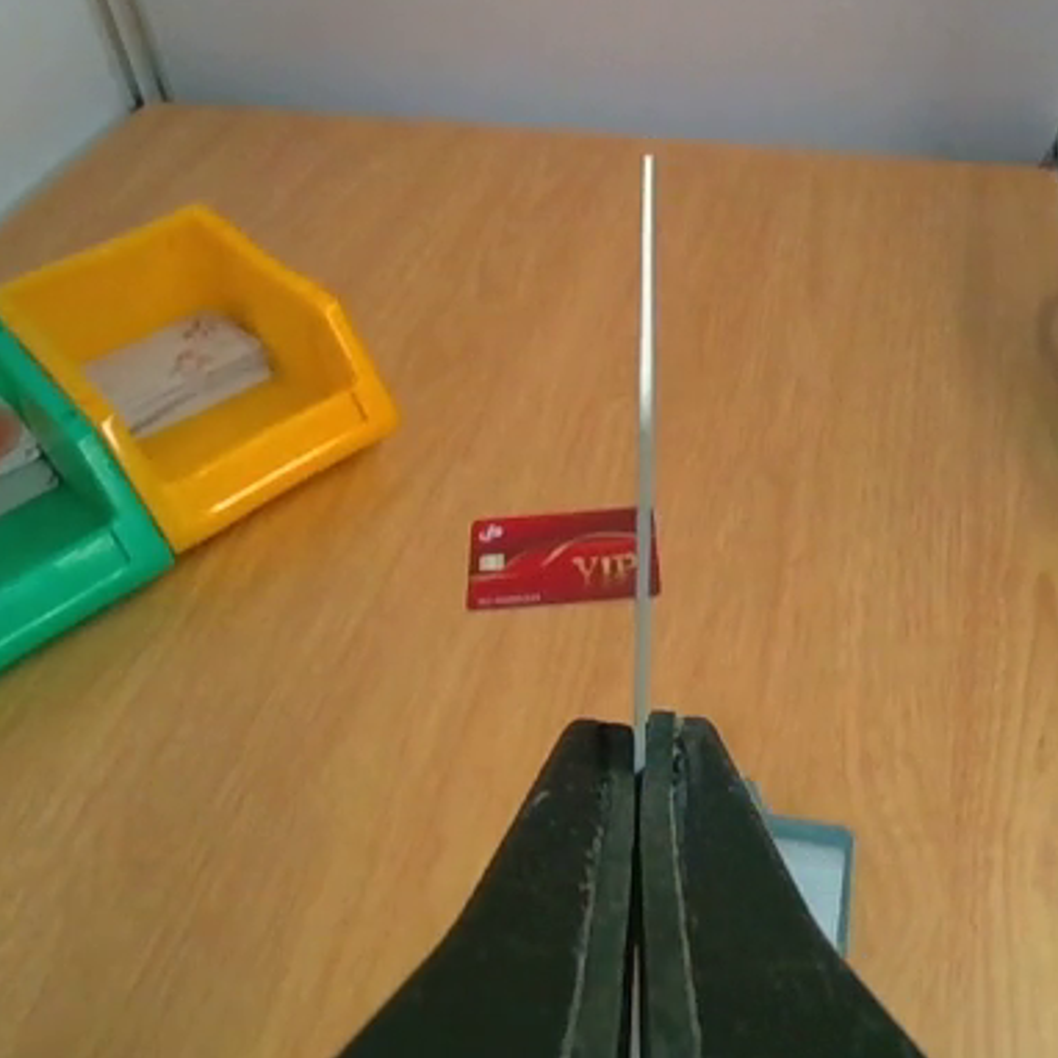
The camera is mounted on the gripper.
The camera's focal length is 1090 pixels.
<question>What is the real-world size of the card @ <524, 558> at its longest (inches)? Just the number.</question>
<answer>3</answer>
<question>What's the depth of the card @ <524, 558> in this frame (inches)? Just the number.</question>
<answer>19</answer>
